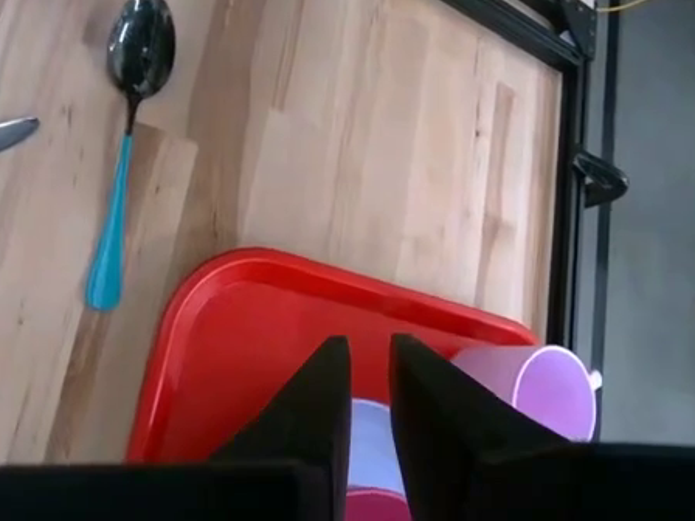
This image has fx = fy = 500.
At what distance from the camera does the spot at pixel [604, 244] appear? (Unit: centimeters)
205.7cm.
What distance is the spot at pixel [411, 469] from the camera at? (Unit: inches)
3.3in.
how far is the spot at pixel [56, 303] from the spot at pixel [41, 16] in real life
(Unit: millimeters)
179mm.
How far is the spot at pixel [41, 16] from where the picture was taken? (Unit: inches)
11.9in.
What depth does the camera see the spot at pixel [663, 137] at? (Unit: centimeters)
239.4cm.
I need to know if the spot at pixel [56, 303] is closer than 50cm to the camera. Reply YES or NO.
YES.
